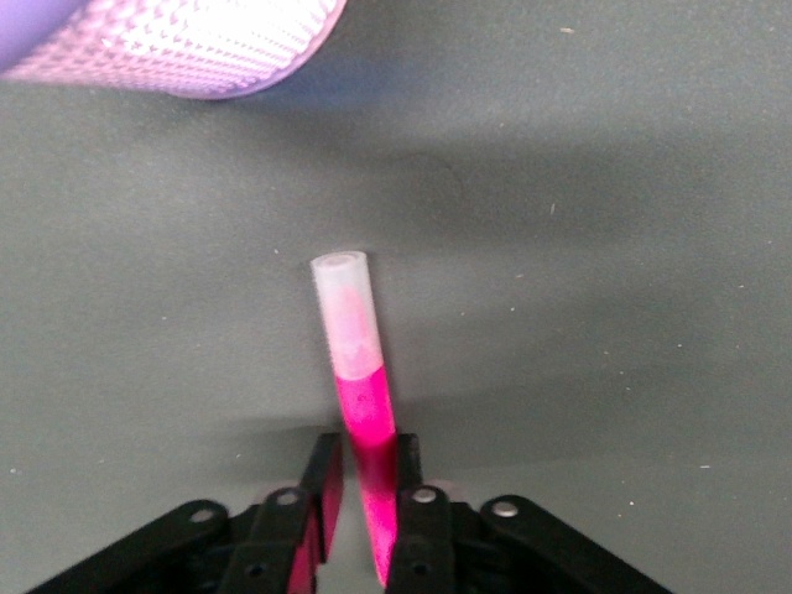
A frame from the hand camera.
finger-to-pink marker at (358, 396) gap: 3.7 centimetres
